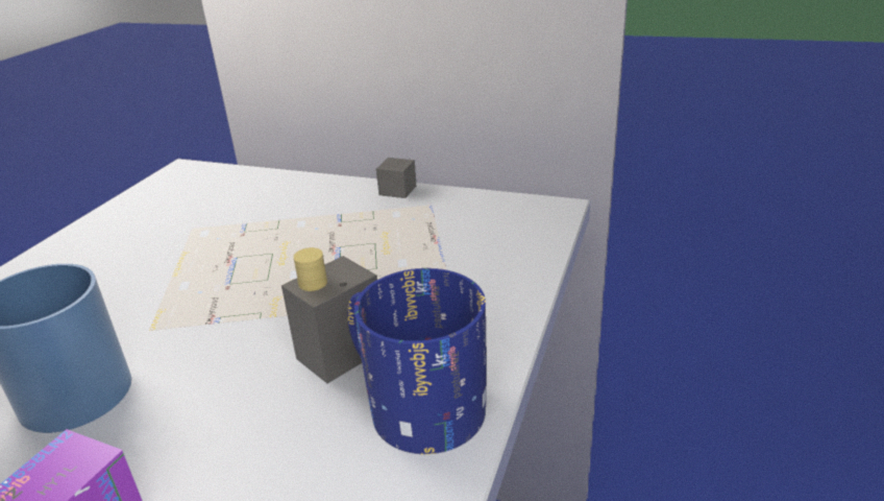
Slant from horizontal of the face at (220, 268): 0°
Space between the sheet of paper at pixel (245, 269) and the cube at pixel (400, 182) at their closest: 25 millimetres
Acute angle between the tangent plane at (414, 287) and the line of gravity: 0°
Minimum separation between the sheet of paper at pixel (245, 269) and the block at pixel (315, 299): 30 millimetres
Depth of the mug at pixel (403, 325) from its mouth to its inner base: 99 millimetres
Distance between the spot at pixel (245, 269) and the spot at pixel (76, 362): 239 millimetres
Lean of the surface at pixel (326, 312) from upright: 0°
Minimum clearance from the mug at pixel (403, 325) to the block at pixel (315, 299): 10 millimetres
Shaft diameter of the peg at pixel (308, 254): 24 millimetres
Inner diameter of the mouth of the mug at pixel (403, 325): 89 millimetres
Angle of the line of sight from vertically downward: 60°
